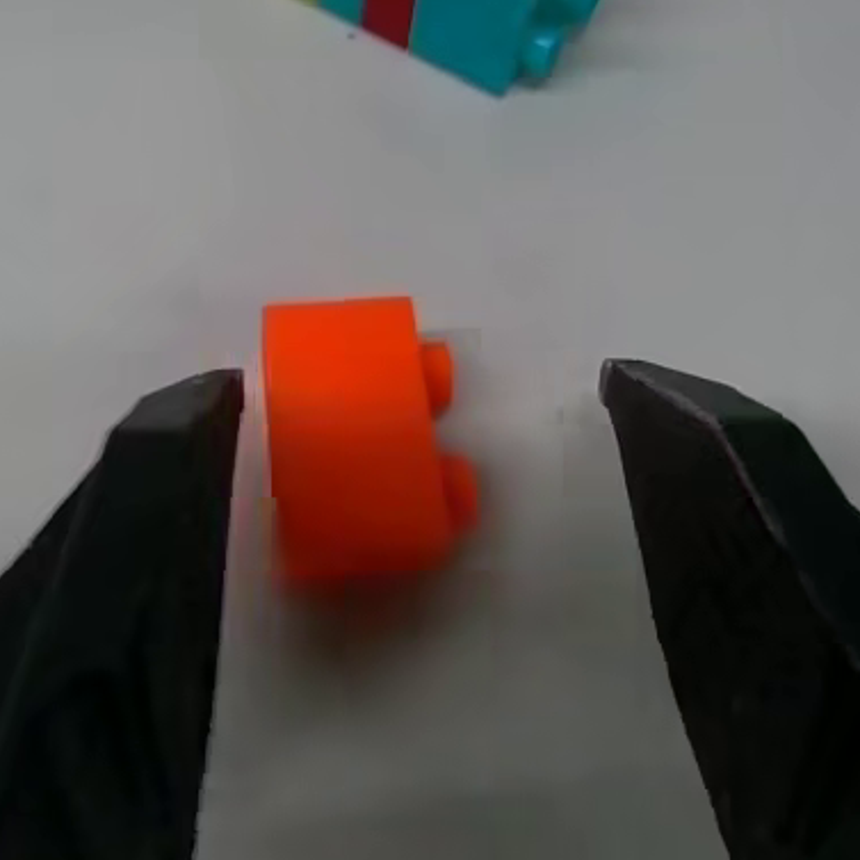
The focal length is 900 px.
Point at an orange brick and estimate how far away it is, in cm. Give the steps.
Location: (359, 436)
Edge pixels: (269, 451), (437, 437)
Span in pixels = √((437 - 269)² + (451 - 437)²) = 169 px
Actual span ≈ 1.9 cm
Distance = focal length × actual span / span in pixels = 900 × 1.9 / 169 = 10.1 cm
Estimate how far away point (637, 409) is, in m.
0.093
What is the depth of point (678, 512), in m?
0.082
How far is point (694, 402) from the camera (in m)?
0.082
